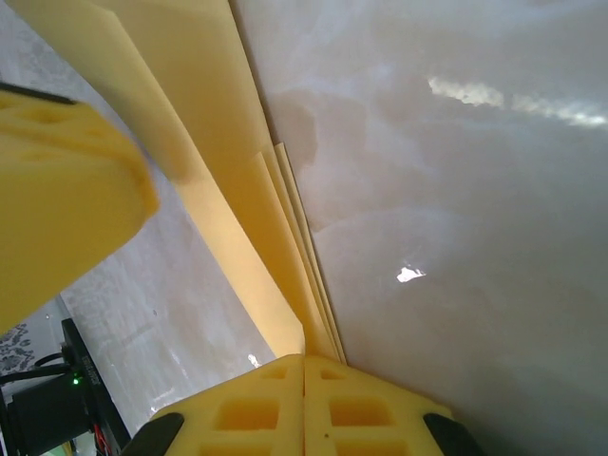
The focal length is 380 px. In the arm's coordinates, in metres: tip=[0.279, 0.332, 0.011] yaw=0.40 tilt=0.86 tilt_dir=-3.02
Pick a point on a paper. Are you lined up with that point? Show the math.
Paper: pixel (204, 133)
Where the gripper would land, going straight down: (314, 368)
Offset right in the picture ~ -0.014 m
Offset up in the picture ~ 0.058 m
Picture right, in the arm's axes = (cos(yaw), sin(yaw)) = (cos(0.40), sin(0.40)) = (0.921, 0.389)
Picture up, in the arm's axes = (-sin(yaw), cos(yaw)) = (-0.389, 0.921)
Move = offset right * picture right + offset up * picture up = -0.014 * (0.921, 0.389) + 0.058 * (-0.389, 0.921) = (-0.035, 0.048) m
New position = tip + move = (0.279, 0.332) + (-0.035, 0.048) = (0.244, 0.380) m
Distance to move = sqrt((-0.035)**2 + 0.048**2) = 0.059 m
Lined up (within 0.02 m)? 0.059 >= 0.02, so no
